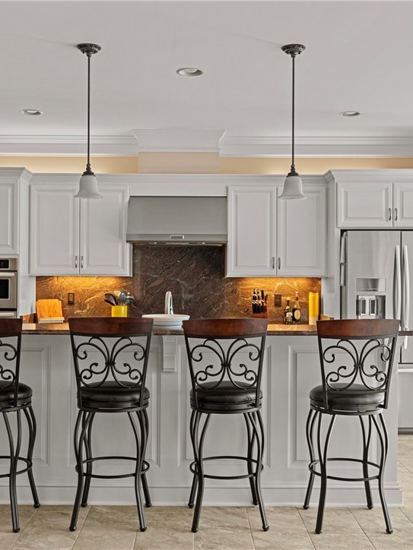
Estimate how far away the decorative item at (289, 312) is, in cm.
635.0
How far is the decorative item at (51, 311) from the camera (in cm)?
631.8
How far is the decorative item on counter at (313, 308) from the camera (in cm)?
624.2
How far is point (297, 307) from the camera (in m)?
6.341
